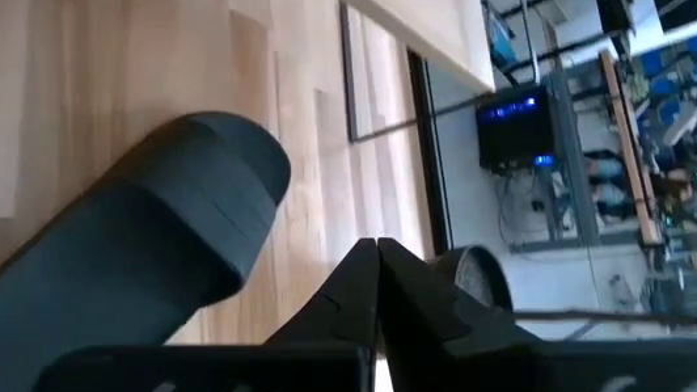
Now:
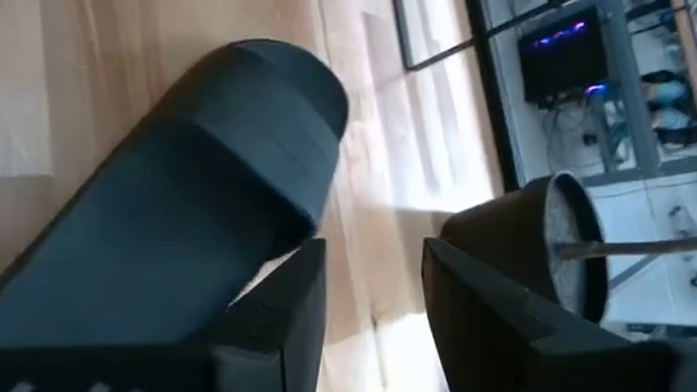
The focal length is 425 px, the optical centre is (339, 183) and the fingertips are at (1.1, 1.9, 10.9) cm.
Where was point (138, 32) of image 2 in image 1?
[108, 99]
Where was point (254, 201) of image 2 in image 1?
[193, 256]
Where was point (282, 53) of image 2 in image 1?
[233, 127]
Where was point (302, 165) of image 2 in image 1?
[238, 227]
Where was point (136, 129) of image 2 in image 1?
[96, 185]
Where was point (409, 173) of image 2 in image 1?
[344, 234]
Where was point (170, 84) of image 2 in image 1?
[130, 146]
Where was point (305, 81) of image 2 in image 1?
[252, 153]
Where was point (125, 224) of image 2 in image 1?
[73, 268]
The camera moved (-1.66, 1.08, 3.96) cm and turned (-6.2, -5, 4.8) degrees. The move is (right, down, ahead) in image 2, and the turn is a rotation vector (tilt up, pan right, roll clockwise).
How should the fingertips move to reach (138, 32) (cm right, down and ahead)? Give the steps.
Match in image 1: (108, 99)
Lens distortion: small
With the camera's turn undone = (108, 99) rotated by (6.2, 5, -4.8) degrees = (141, 73)
Parallax in y = 73 - 32 = 41 px
Pixels from centre = 73 - 183 = -110 px
Depth = (focal length * move down - pixels from centre * move ahead) / parallax = (425 * 1.08 - (-110) * 3.96) / 41 = (459 - (-435.6)) / 41 = 894.6 / 41 = 21.8 cm
Right of the camera ≈ -10.4 cm
Down from the camera ≈ -7.9 cm
Offset = (right, down, depth) - fingertips = (-10.4, -7.9, 21.8) - (1.1, 1.9, 10.9) = (-11.5, -9.8, 10.9) cm
Between the fingers? no
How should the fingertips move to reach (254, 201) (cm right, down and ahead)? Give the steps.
Match in image 1: (193, 256)
Lens distortion: small
With the camera's turn undone = (193, 256) rotated by (6.2, 5, -4.8) degrees = (239, 218)
Parallax in y = 218 - 201 = 17 px
Pixels from centre = 218 - 183 = 35 px
Depth = (focal length * move down - pixels from centre * move ahead) / parallax = (425 * 1.08 - 35 * 3.96) / 17 = (459 - 138.6) / 17 = 320.4 / 17 = 18.8 cm
Right of the camera = (x - centre x) * depth / focal length = (254 - 339) * 18.8 / 425 = -3.8 cm
Down from the camera = (y - centre y) * depth / focal length = (201 - 183) * 18.8 / 425 = 0.8 cm
Offset = (right, down, depth) - fingertips = (-3.8, 0.8, 18.8) - (1.1, 1.9, 10.9) = (-4.9, -1.1, 7.9) cm
Between the fingers? no
